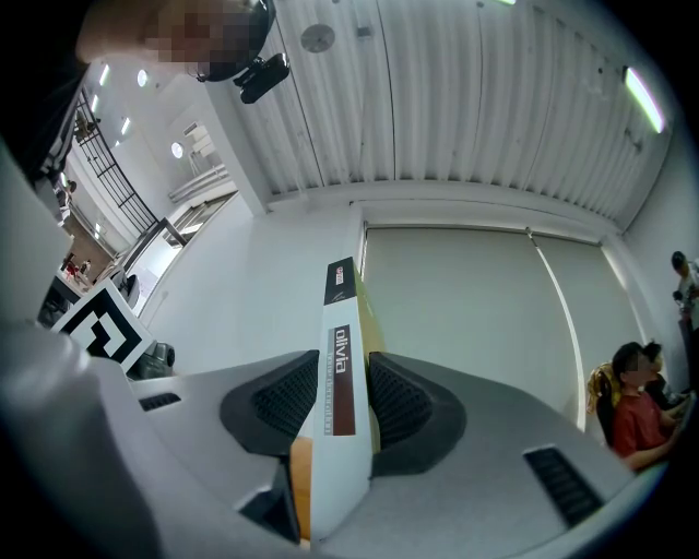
Depth to the surface at [446, 259], please.
about 1.187 meters
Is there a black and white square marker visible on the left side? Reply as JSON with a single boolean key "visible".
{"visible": true}
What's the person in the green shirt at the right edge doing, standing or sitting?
The shirt is red, not green, and that person appears to be sitting.
The spot at [338, 285]: less than 0.06 meters from camera?
nope
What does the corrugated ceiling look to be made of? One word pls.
Metal
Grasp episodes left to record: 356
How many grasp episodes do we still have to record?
356 episodes
how far away is the surface at [309, 139] from the camera in this shot
about 1.228 meters
